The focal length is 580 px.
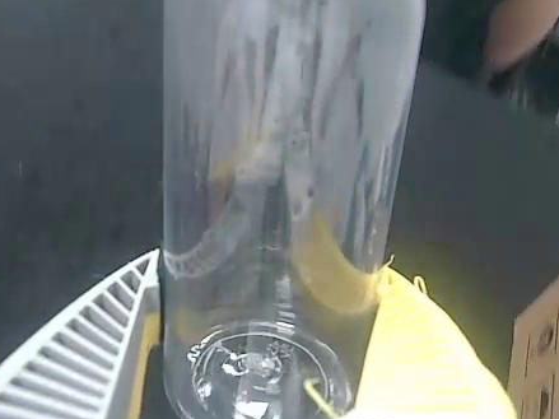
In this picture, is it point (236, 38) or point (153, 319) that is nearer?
point (236, 38)

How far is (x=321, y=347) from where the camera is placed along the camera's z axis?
11.2 cm

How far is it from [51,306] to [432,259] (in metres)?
0.199

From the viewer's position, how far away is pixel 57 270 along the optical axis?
260 mm

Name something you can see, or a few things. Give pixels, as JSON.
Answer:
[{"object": "clear bottle", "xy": [284, 130]}]

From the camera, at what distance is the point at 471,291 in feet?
1.049

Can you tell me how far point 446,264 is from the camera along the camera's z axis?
329mm

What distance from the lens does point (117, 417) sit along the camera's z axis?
94mm

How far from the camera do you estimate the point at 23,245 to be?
0.264 m

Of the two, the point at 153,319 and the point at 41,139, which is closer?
the point at 153,319

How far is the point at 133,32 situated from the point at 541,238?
11.81 inches

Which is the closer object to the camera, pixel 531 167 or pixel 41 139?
pixel 41 139

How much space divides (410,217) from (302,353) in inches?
9.70

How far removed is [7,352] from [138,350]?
0.152 meters

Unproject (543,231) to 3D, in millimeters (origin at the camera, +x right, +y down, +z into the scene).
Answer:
(160, 13, 369)

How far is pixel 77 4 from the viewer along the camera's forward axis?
40.7 centimetres

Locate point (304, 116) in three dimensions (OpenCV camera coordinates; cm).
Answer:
(0.4, -1.5, 9.1)

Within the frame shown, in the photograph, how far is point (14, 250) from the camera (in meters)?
0.261
